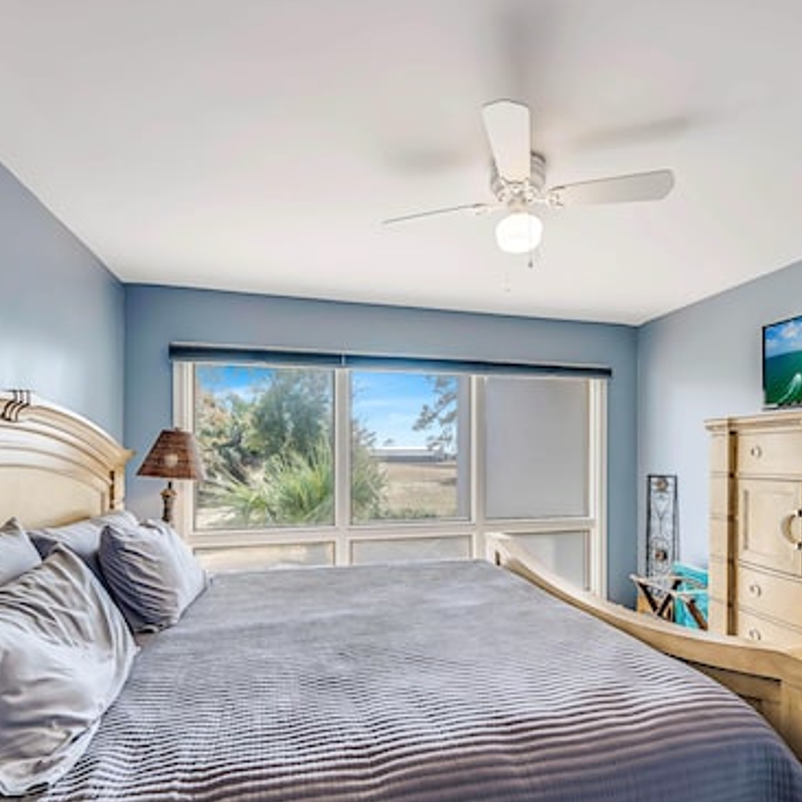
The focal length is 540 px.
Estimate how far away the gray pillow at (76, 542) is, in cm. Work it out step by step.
Edges: (35, 547), (139, 522)
Real size ~ 35.4 cm
Size in the image = sqrt((139 - 35)**2 + (547 - 522)**2) = 107 px
Distance from the camera = focal length * real size / size in the image = 540 * 35.4 / 107 = 178.7 cm
